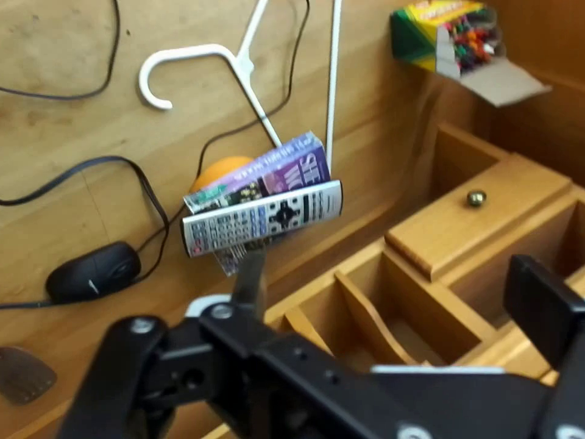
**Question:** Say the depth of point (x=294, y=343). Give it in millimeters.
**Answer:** 95mm.

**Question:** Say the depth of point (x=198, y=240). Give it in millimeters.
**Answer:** 483mm.

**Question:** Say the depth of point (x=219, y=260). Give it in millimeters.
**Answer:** 527mm.

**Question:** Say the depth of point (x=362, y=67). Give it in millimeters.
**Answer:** 580mm.

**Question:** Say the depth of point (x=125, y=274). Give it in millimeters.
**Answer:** 542mm.

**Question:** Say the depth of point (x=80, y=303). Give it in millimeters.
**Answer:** 562mm.

